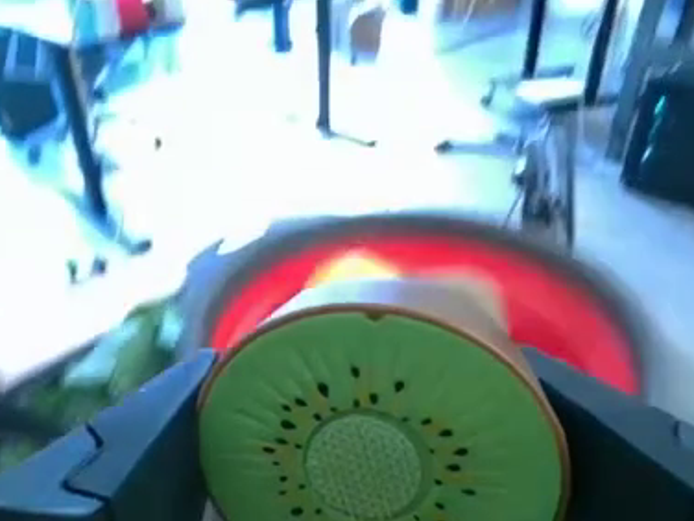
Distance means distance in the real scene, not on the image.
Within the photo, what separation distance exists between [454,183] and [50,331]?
174.8 centimetres

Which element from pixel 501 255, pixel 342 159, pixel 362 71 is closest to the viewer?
pixel 501 255

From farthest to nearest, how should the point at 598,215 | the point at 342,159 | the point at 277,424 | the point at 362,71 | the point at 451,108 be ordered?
the point at 362,71, the point at 451,108, the point at 342,159, the point at 598,215, the point at 277,424

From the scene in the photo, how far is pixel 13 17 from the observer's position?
2232mm

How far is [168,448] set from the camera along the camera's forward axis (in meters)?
0.07

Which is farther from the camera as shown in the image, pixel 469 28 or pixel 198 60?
pixel 469 28

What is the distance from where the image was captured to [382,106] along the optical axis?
3563 millimetres

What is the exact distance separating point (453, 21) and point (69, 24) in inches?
155.57

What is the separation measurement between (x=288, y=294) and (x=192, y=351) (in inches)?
3.19

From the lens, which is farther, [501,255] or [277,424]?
[501,255]

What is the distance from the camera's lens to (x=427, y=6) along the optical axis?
202.99 inches

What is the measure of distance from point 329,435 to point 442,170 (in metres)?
2.80

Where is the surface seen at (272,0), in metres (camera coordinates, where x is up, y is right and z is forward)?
(1.031, -0.300, 2.373)

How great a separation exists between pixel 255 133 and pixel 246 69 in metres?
0.86

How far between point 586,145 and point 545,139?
59.28 inches

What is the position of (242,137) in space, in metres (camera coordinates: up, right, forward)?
(0.653, -0.558, 3.171)

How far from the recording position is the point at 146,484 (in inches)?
2.61

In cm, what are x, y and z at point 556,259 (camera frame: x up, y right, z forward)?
(0.0, 10.4, 30.7)

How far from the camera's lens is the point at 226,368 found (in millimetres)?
81

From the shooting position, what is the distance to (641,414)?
0.08m

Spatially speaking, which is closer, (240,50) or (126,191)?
(126,191)

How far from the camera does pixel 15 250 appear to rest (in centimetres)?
222.2

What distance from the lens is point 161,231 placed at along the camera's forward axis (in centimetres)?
234.3
